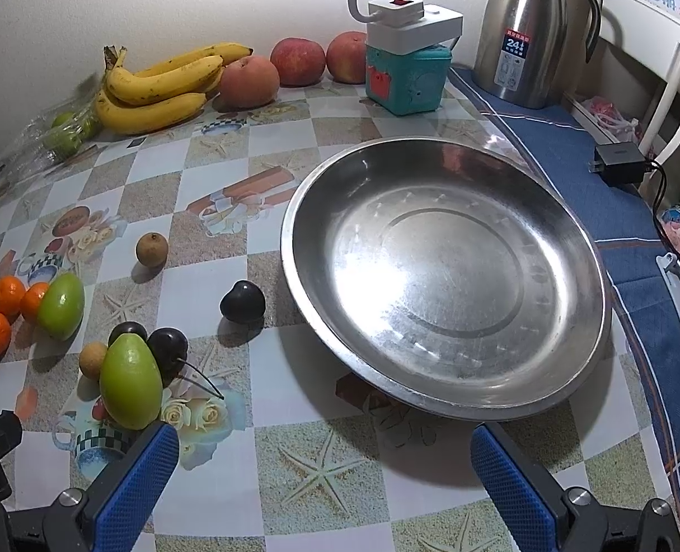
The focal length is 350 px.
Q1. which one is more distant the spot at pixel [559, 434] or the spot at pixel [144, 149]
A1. The spot at pixel [144, 149]

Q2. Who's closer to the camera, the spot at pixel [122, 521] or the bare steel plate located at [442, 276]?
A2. The spot at pixel [122, 521]

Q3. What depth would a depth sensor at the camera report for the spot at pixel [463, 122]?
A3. 0.361 metres

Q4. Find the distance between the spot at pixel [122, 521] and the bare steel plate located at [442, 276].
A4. 0.224 metres

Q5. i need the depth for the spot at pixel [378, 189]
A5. 0.272 metres

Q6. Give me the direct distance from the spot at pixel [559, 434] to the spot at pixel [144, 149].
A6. 0.464 metres

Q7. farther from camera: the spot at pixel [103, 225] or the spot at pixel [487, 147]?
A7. The spot at pixel [487, 147]

